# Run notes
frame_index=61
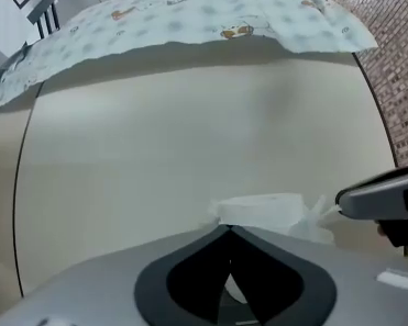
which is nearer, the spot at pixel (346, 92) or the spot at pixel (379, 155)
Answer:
the spot at pixel (379, 155)
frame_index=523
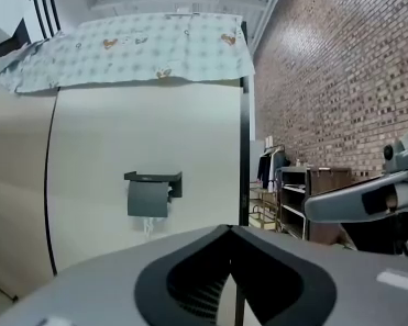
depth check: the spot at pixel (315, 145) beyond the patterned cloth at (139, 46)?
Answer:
yes
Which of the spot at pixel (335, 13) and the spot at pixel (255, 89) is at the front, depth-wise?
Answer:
the spot at pixel (335, 13)
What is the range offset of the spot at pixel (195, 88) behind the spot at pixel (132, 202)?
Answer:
around 4.9 in
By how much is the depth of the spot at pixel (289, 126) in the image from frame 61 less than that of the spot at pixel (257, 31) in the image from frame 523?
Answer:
166.3 in
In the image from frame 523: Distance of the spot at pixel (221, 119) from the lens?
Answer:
around 24.5 in
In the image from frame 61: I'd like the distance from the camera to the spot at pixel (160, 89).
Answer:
around 11.7 in
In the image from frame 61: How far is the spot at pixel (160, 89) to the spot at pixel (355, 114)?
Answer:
around 15.3 in
